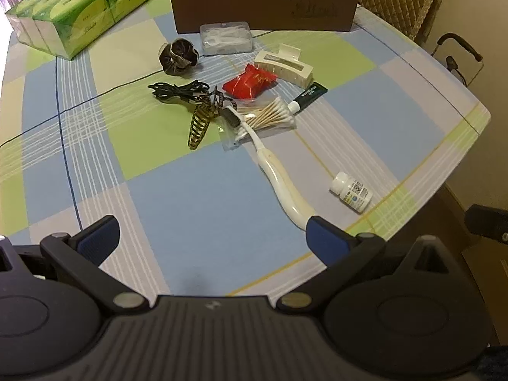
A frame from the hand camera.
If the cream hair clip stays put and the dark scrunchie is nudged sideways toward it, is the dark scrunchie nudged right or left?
right
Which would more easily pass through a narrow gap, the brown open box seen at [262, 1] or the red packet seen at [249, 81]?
the red packet
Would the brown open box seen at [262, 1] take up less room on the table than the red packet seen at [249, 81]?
no
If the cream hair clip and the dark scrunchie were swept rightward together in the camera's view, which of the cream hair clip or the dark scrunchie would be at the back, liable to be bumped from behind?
the dark scrunchie
